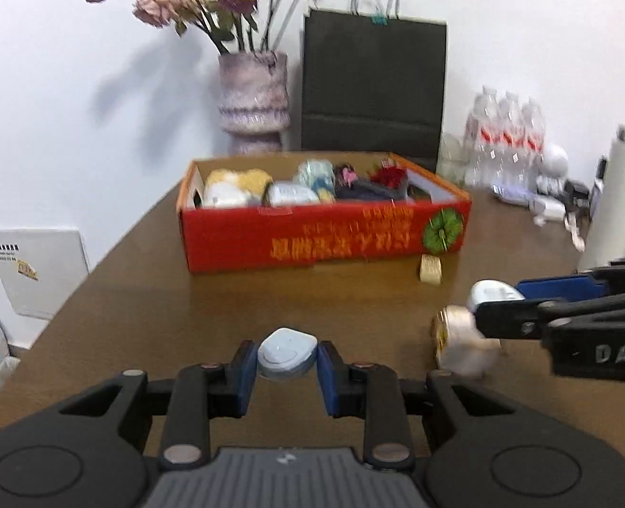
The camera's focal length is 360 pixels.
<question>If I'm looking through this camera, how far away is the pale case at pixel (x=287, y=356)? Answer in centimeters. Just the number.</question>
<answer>14.4</answer>
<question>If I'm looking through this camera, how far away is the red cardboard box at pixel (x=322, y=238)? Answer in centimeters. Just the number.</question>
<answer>36.2</answer>
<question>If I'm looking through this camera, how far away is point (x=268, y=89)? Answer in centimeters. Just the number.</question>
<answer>56.0</answer>
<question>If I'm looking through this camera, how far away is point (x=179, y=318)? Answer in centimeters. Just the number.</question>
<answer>29.0</answer>
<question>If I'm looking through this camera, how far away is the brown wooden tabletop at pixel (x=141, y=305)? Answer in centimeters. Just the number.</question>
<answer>30.1</answer>
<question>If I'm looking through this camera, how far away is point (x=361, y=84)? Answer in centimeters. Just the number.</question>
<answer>56.9</answer>
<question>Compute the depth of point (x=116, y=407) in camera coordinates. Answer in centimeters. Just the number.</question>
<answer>6.9</answer>
